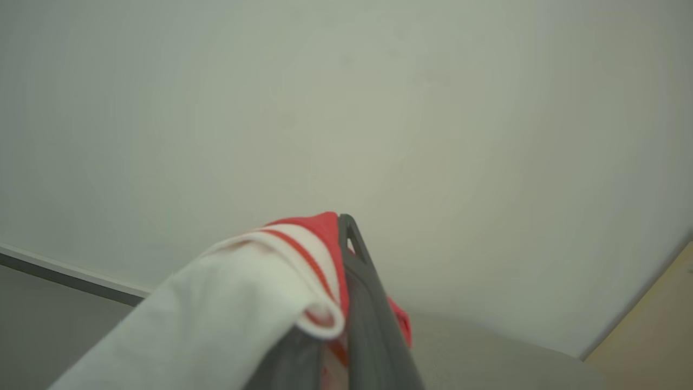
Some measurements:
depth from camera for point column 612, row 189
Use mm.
Depth: 613 millimetres.
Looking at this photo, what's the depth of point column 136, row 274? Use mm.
It's roughly 666 millimetres from the lens.
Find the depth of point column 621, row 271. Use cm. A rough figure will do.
67 centimetres or so.
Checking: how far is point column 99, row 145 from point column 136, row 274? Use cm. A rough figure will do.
It's about 32 centimetres.
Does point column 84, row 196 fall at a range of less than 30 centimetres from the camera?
No.
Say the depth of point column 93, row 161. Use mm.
The depth is 562 millimetres.
